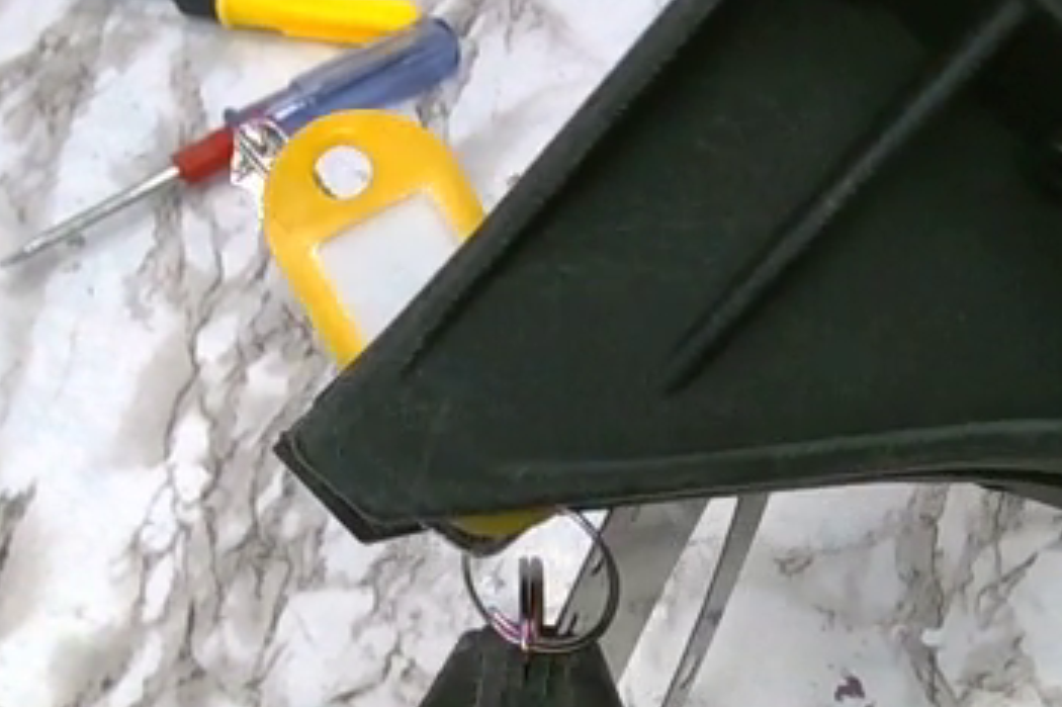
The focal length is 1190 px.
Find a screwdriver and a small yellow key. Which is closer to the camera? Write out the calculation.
Screwdriver: at (326, 13), depth ≈ 47.4 cm
Small yellow key: at (414, 165), depth ≈ 12.8 cm
Comparison: 12.8 < 47.4
Closer to the camera: small yellow key
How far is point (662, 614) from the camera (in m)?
0.39
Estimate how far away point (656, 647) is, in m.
0.39
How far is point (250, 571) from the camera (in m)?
0.40
